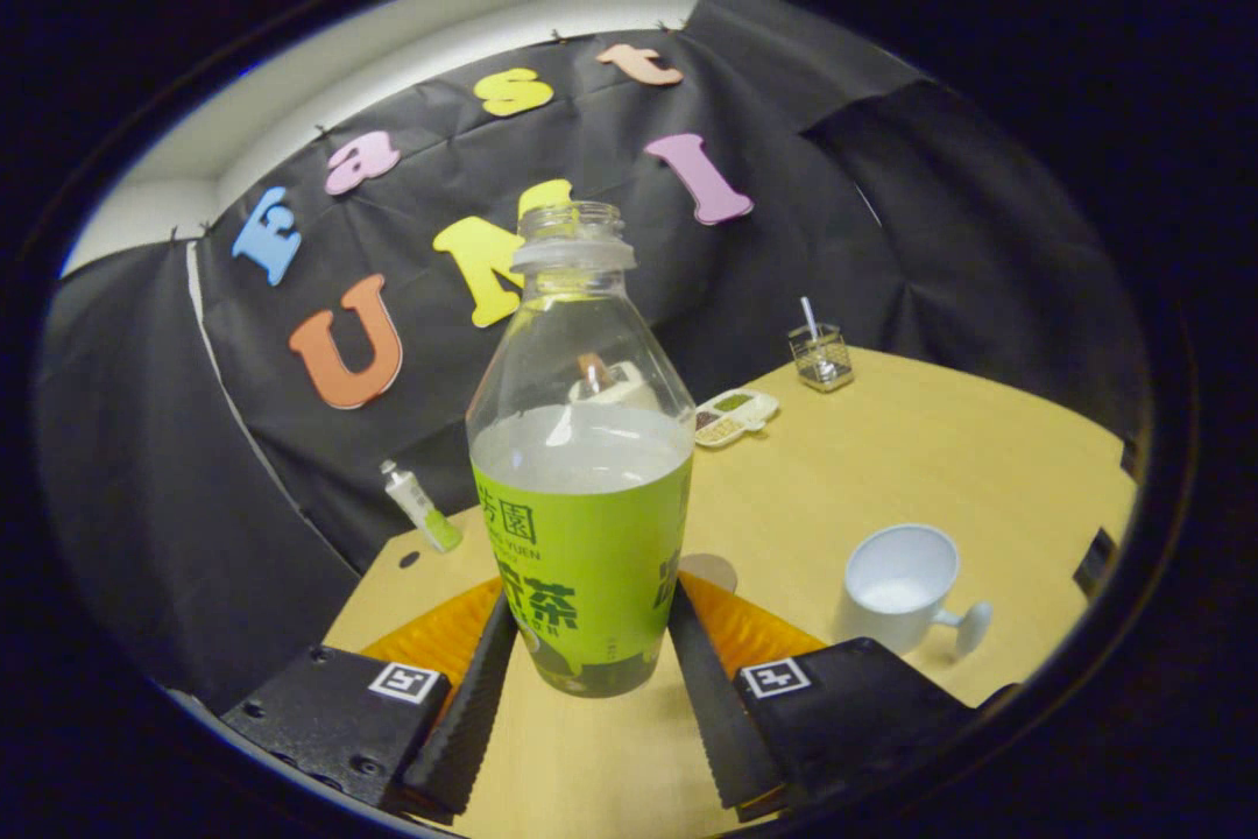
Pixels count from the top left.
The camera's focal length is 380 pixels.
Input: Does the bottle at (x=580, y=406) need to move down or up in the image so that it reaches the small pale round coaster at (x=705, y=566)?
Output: down
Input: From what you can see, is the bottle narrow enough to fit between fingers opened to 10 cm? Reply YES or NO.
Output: YES
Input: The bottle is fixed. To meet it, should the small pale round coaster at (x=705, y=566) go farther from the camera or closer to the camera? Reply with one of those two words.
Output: closer
